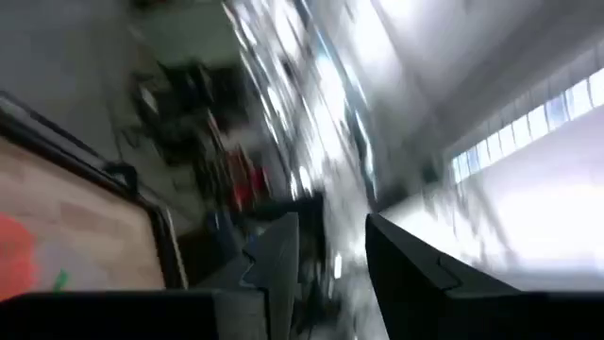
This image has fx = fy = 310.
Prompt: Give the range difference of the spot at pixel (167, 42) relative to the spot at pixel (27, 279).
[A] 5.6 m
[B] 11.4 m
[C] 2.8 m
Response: C

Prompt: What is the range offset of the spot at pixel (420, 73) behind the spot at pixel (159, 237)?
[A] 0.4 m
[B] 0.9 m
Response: B

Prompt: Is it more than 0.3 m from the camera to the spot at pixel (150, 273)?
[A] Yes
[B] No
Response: A

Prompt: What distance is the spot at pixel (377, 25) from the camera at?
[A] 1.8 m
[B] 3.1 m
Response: A

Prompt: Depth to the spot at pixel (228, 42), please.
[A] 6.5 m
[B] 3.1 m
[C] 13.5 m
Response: B

